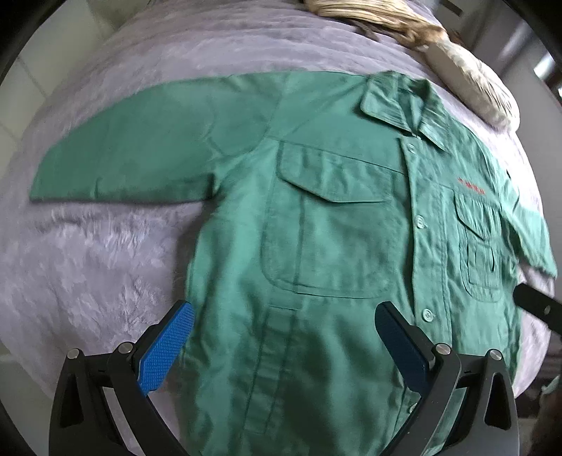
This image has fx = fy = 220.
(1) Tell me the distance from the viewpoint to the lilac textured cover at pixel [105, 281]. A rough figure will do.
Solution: 17 cm
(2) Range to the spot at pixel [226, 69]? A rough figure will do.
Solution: 25 cm
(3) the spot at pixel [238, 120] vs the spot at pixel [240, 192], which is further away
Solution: the spot at pixel [238, 120]
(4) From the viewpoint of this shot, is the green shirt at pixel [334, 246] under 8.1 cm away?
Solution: no
